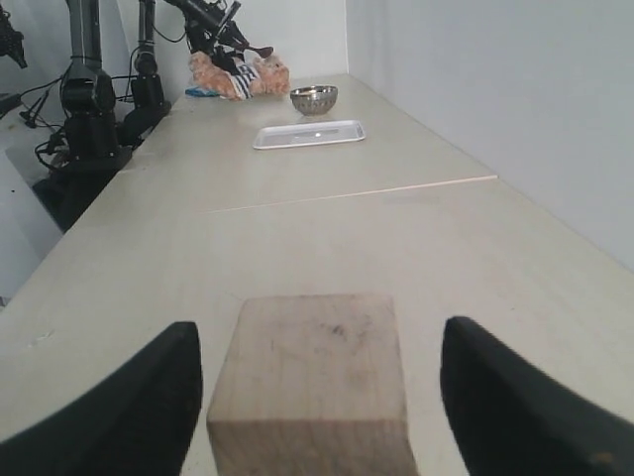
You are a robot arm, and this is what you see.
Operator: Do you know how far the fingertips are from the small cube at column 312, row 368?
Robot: I estimate 0.005 m.
